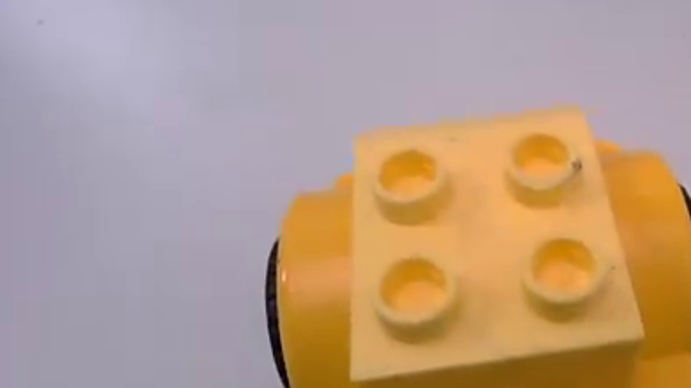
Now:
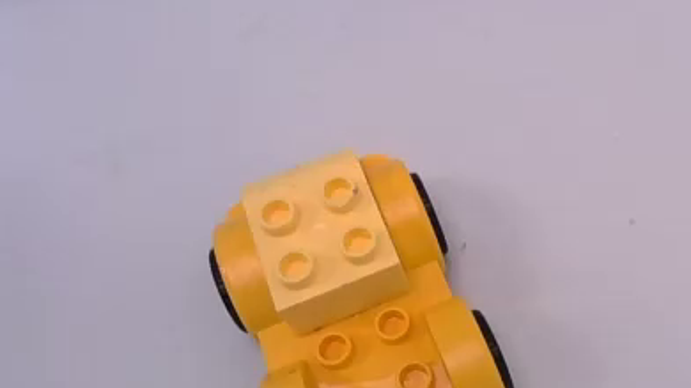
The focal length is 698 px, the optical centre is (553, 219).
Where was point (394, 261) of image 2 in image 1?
[630, 330]
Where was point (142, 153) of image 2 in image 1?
[253, 94]
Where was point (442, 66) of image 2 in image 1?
out of view
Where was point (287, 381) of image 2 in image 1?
out of view
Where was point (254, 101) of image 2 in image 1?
[425, 56]
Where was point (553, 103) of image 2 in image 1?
out of view
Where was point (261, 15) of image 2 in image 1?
out of view
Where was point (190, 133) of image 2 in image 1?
[325, 81]
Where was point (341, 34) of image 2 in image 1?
out of view
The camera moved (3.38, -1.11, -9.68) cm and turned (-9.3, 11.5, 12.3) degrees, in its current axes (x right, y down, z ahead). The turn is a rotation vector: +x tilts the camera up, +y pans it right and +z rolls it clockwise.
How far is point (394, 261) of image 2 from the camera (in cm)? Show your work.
In image 1: (630, 330)
Lens distortion: small
Corrected for the turn = (630, 330) rotated by (9.3, -11.5, -12.3) degrees = (500, 212)
Shift in x = 500 - 394 = 106 px
Pixels from centre = 500 - 553 = -53 px
Depth = (focal length × move right - pixels from centre × move ahead) / shift = (698 × 3.38 - (-53) × (-9.68)) / 106 = (2359.24 - 513.04) / 106 = 1846.2 / 106 = 17.4 cm
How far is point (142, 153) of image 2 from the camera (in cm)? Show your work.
In image 1: (253, 94)
Lens distortion: small
Corrected for the turn = (253, 94) rotated by (9.3, -11.5, -12.3) degrees = (15, 46)
Shift in x = 15 - 142 = -127 px
Pixels from centre = 15 - 553 = -538 px
Depth = (focal length × move right - pixels from centre × move ahead) / shift = (698 × 3.38 - (-538) × (-9.68)) / (-127) = (2359.24 - 5207.84) / (-127) = -2848.6 / (-127) = 22.4 cm
